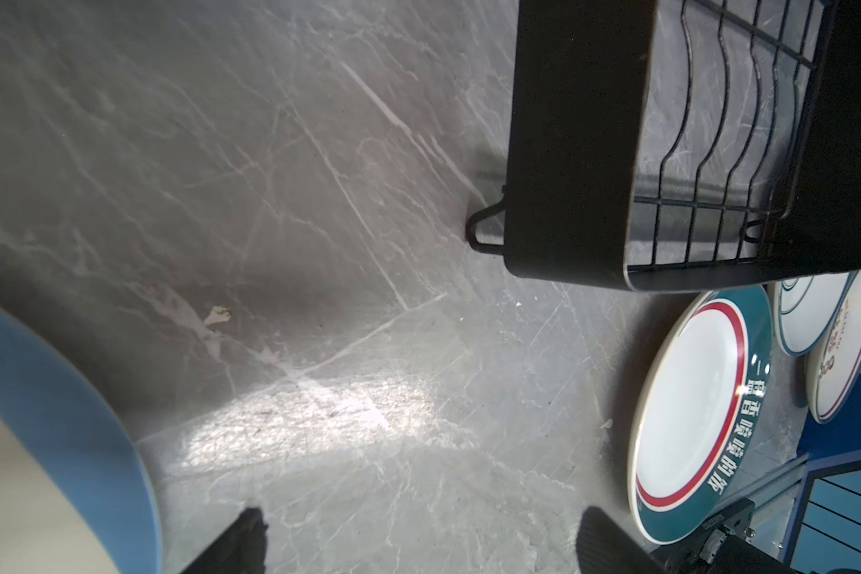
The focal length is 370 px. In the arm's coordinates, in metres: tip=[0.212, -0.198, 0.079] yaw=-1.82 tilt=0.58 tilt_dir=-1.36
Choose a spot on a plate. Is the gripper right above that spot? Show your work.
Plate: pixel (701, 400)
Spot straight below the gripper: (336, 419)
Gap right in the image ≈ 0.324 m
Gap up in the image ≈ -0.064 m, after correcting for the viewing angle (in raw pixels, the point is above the landing spot)
Image right, in the arm's axes = (cos(yaw), sin(yaw)) = (cos(-1.82), sin(-1.82)) = (-0.247, -0.969)
Image up, in the arm's axes = (-sin(yaw), cos(yaw)) = (0.969, -0.247)
Move = gap right * image right + gap up * image up = 0.324 * (-0.247, -0.969) + (-0.064) * (0.969, -0.247) = (-0.142, -0.298) m
New position = tip + move = (0.212, -0.198) + (-0.142, -0.298) = (0.070, -0.496) m
Length of the move = sqrt((-0.142)^2 + (-0.298)^2) = 0.330 m
Lined up (within 0.02 m)? 0.330 >= 0.02, so no
